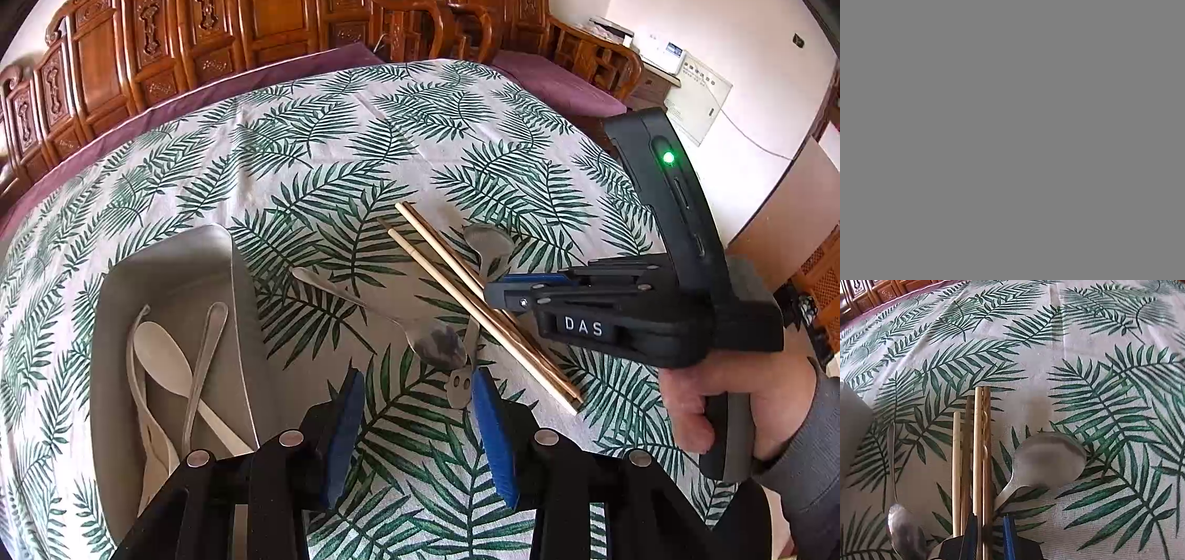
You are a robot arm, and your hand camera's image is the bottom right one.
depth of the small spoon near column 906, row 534 12.1 centimetres
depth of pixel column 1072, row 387 18.2 centimetres
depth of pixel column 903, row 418 20.6 centimetres
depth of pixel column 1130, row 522 11.1 centimetres
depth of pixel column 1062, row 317 25.9 centimetres
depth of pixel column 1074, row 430 15.8 centimetres
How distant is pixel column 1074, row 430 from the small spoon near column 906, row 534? 13.4 centimetres
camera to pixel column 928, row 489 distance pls 15.1 centimetres
